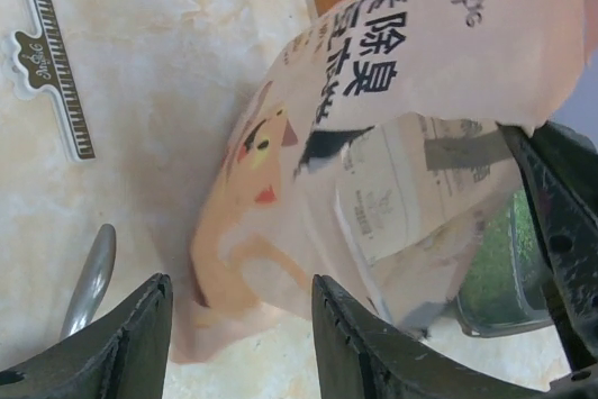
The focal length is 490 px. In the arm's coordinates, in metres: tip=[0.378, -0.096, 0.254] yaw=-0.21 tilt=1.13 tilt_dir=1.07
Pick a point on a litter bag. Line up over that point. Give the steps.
Litter bag: pixel (437, 27)
Spot straight below the gripper: (84, 300)
Error right in the image ≈ 0.100 m
Error up in the image ≈ 0.118 m
Image right, in the arm's axes = (cos(yaw), sin(yaw)) = (cos(-0.21), sin(-0.21)) = (0.978, -0.208)
Image up, in the arm's axes = (-sin(yaw), cos(yaw)) = (0.208, 0.978)
Move = error right × image right + error up × image up = 0.100 × (0.978, -0.208) + 0.118 × (0.208, 0.978) = (0.122, 0.095) m
Target = tip + move = (0.378, -0.096) + (0.122, 0.095) = (0.500, -0.001) m
Distance to move = √(0.122² + 0.095²) = 0.155 m
Lined up already (within 0.02 m)? 0.155 ≥ 0.02, so no
